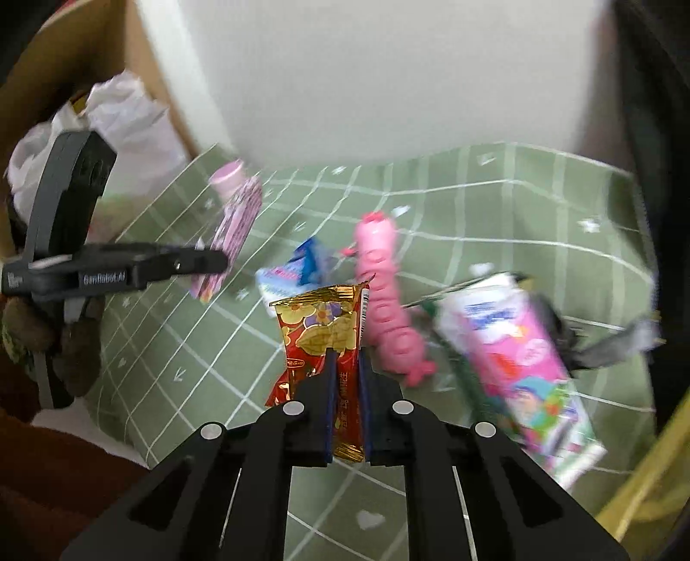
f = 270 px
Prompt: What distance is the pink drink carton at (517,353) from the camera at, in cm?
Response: 11.0 centimeters

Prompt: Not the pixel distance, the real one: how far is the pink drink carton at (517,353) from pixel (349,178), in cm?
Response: 25.1 centimeters

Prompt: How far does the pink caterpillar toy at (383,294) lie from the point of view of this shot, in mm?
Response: 179 millimeters

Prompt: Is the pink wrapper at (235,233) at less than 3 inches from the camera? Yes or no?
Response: no

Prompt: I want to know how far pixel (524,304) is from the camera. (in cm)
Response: 12.6 centimeters

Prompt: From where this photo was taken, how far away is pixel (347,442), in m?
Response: 0.108 meters

